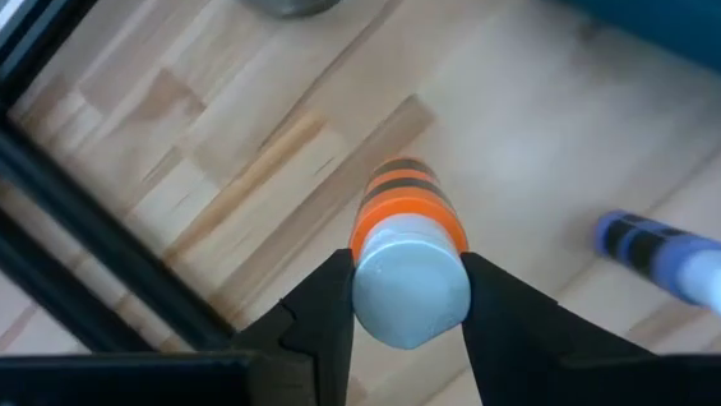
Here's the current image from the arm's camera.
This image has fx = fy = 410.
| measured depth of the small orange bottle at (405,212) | 4.3 inches. |
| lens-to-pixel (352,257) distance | 4.1 inches. |
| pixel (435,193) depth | 5.0 inches. |
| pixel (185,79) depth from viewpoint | 10.5 inches. |
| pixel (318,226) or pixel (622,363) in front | Pixel (622,363). |
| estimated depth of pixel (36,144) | 10.9 inches. |
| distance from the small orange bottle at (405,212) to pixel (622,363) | 2.7 inches. |
